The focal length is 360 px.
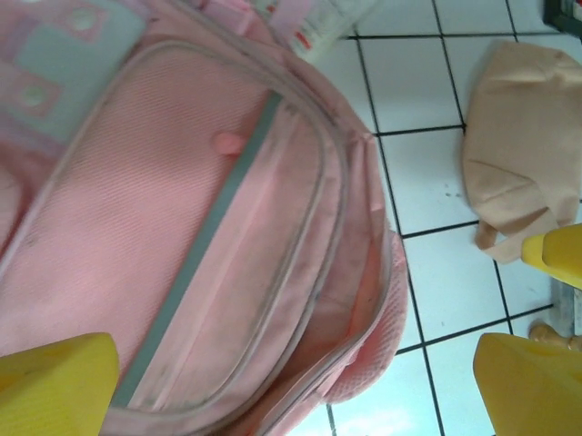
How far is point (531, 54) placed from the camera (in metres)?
0.379

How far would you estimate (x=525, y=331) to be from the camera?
357mm

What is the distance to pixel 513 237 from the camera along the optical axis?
0.328 meters

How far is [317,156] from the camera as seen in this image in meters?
0.236

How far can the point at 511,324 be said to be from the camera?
0.354m

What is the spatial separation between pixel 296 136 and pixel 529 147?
26.9 cm

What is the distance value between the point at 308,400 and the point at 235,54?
23.4cm

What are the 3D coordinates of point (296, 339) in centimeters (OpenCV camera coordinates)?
(0.4, 7.7, 23.2)

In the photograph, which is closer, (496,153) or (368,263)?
(368,263)

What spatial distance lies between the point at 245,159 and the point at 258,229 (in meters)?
0.045

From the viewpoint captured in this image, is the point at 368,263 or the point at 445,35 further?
the point at 445,35

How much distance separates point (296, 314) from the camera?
233 mm

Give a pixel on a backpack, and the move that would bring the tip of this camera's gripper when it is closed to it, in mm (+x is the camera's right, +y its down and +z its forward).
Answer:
(209, 218), offset (-51, -35, 129)

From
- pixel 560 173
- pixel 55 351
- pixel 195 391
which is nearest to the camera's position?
pixel 55 351

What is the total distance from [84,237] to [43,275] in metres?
0.031

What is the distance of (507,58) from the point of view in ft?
1.242

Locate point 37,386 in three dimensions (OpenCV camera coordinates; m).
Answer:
(-0.046, 0.030, 0.065)

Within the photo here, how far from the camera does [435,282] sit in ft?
1.111
